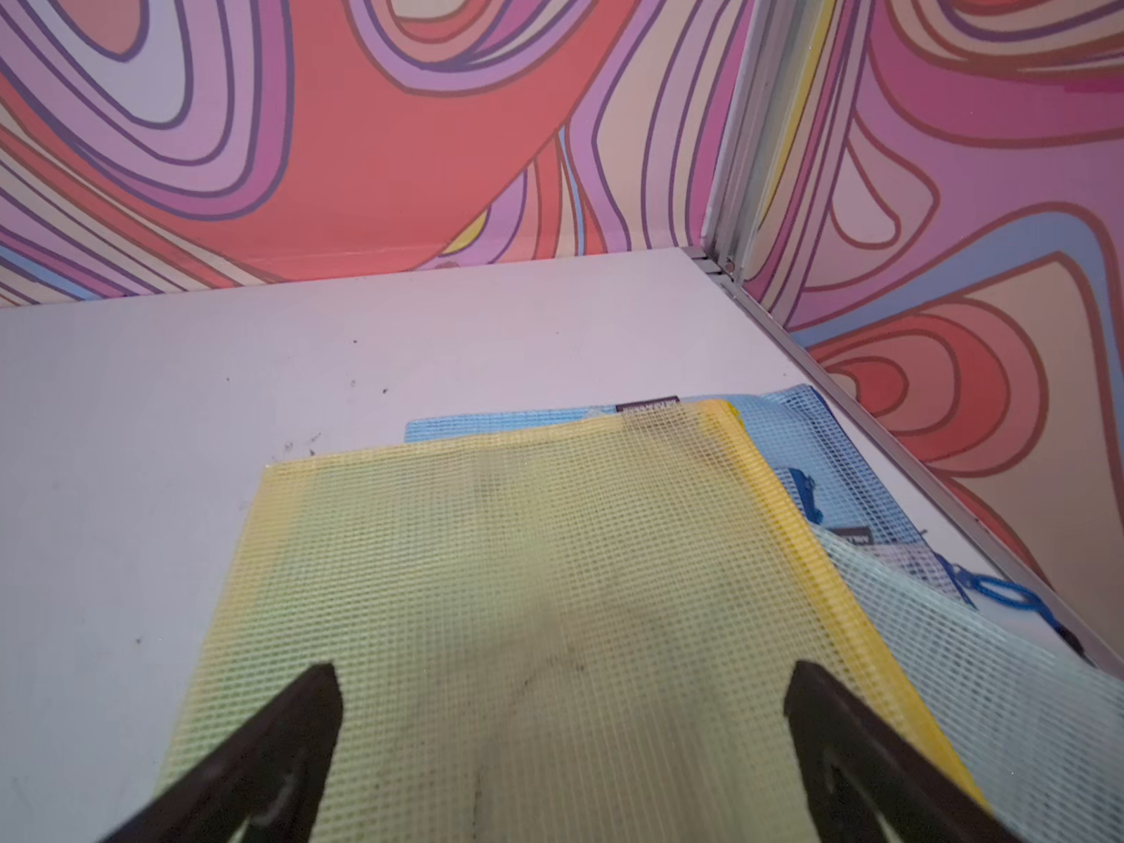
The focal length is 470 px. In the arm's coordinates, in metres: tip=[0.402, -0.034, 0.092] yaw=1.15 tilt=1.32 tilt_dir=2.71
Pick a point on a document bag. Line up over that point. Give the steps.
Document bag: pixel (537, 546)
Going straight down, the gripper lands at: (573, 805)
Gap right in the image ~ -0.017 m
Gap up in the image ~ 0.088 m
Image right, in the arm's axes = (cos(yaw), sin(yaw)) = (cos(1.15), sin(1.15)) = (0.408, 0.913)
Image up, in the arm's axes = (-sin(yaw), cos(yaw)) = (-0.913, 0.408)
Move = gap right * image right + gap up * image up = -0.017 * (0.408, 0.913) + 0.088 * (-0.913, 0.408) = (-0.087, 0.020) m
New position = tip + move = (0.402, -0.034) + (-0.087, 0.020) = (0.315, -0.014) m
Length of the move = sqrt((-0.087)**2 + 0.020**2) = 0.089 m
Already lined up (within 0.02 m)? 0.089 >= 0.02, so no
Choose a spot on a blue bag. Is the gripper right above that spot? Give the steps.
Blue bag: pixel (821, 437)
Going straight down, the gripper lands at: (573, 805)
Gap right in the image ~ 0.139 m
Gap up in the image ~ 0.160 m
Image right, in the arm's axes = (cos(yaw), sin(yaw)) = (cos(1.15), sin(1.15)) = (0.408, 0.913)
Image up, in the arm's axes = (-sin(yaw), cos(yaw)) = (-0.913, 0.408)
Move = gap right * image right + gap up * image up = 0.139 * (0.408, 0.913) + 0.160 * (-0.913, 0.408) = (-0.089, 0.192) m
New position = tip + move = (0.402, -0.034) + (-0.089, 0.192) = (0.313, 0.158) m
Length of the move = sqrt((-0.089)**2 + 0.192**2) = 0.212 m
Lined up (within 0.02 m)? 0.212 >= 0.02, so no
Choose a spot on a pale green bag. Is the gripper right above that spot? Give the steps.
Pale green bag: pixel (1056, 700)
Going straight down, the gripper lands at: (573, 805)
Gap right in the image ~ 0.168 m
Gap up in the image ~ 0.028 m
Image right, in the arm's axes = (cos(yaw), sin(yaw)) = (cos(1.15), sin(1.15)) = (0.408, 0.913)
Image up, in the arm's axes = (-sin(yaw), cos(yaw)) = (-0.913, 0.408)
Move = gap right * image right + gap up * image up = 0.168 * (0.408, 0.913) + 0.028 * (-0.913, 0.408) = (0.043, 0.165) m
New position = tip + move = (0.402, -0.034) + (0.043, 0.165) = (0.445, 0.131) m
Length of the move = sqrt(0.043**2 + 0.165**2) = 0.171 m
Lined up (within 0.02 m)? 0.171 >= 0.02, so no
